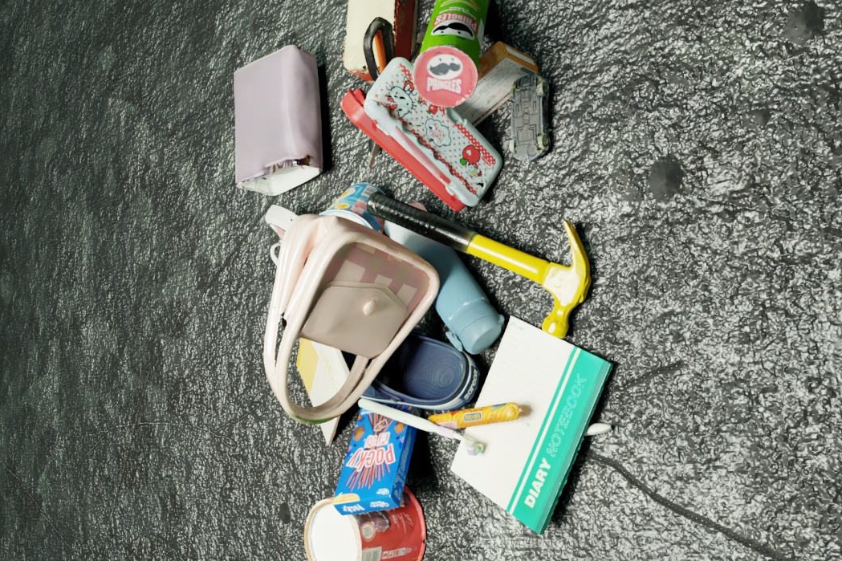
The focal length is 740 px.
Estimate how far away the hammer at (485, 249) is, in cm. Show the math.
Opposite edges: (372, 193), (569, 325)
Real size across the line of sight ~ 28.5 cm
Size in the image = sqrt((569 - 372)**2 + (325 - 193)**2) = 237 px
Depth = focal length * real size / size in the image = 740 * 28.5 / 237 = 89.0 cm
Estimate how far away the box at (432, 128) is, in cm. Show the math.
Opposite edges: (359, 90), (476, 205)
Real size across the line of sight ~ 19.9 cm
Size in the image = sqrt((476 - 359)**2 + (205 - 90)**2) = 164 px
Depth = focal length * real size / size in the image = 740 * 19.9 / 164 = 89.8 cm
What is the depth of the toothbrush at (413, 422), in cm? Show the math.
Opposite edges: (360, 399), (483, 451)
Real size across the line of sight ~ 16.7 cm
Size in the image = sqrt((483 - 360)**2 + (451 - 399)**2) = 134 px
Depth = focal length * real size / size in the image = 740 * 16.7 / 134 = 92.2 cm
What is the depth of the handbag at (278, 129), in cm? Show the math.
Opposite edges: (277, 50), (280, 193)
Real size across the line of sight ~ 22.6 cm
Size in the image = sqrt((280 - 277)**2 + (193 - 50)**2) = 143 px
Depth = focal length * real size / size in the image = 740 * 22.6 / 143 = 117.0 cm
